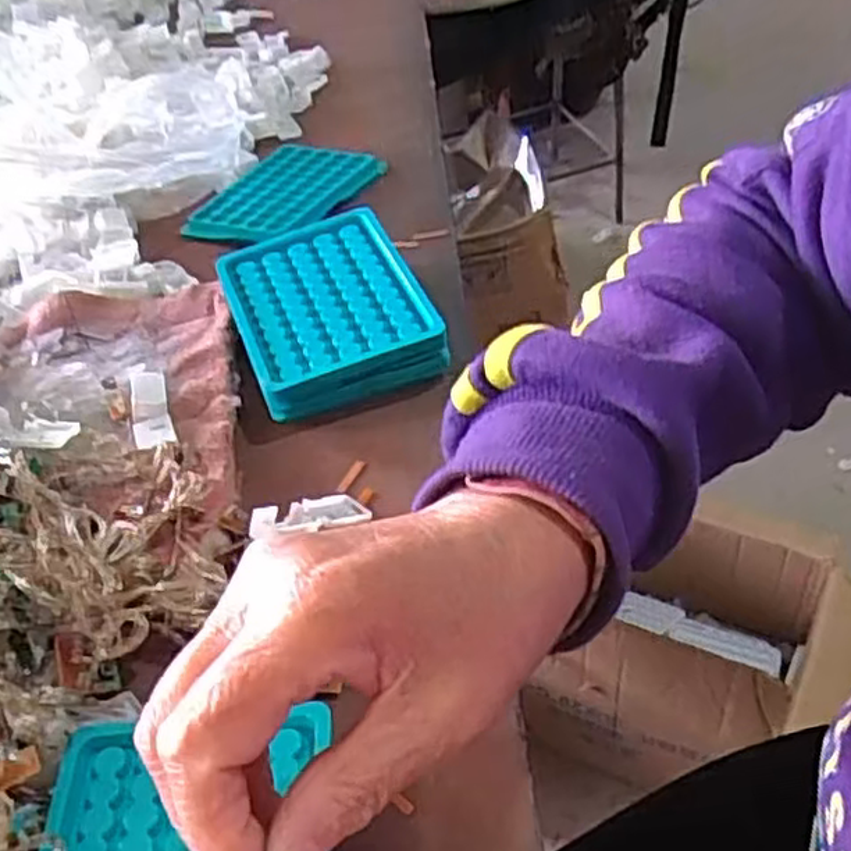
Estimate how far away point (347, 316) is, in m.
0.486
